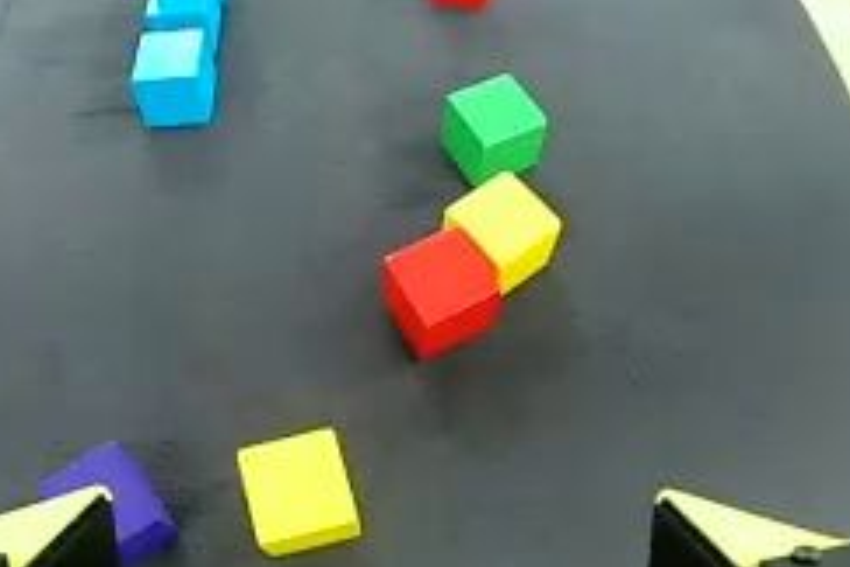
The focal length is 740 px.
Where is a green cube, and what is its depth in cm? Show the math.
Pixel: (491, 120)
Edges: (447, 147), (542, 112)
Apparent size = √((542 - 447)² + (147 - 112)²) = 101 px
True size ≈ 4.1 cm
Distance = focal length × true size / apparent size = 740 × 4.1 / 101 = 30.0 cm
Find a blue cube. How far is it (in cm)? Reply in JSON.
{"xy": [173, 78], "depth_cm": 29.5}
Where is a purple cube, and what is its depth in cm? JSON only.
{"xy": [141, 516], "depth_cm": 20.3}
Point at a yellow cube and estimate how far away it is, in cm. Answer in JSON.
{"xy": [295, 477], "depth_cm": 21.1}
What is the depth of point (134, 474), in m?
0.21
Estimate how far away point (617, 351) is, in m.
0.26
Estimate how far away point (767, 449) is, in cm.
23.9
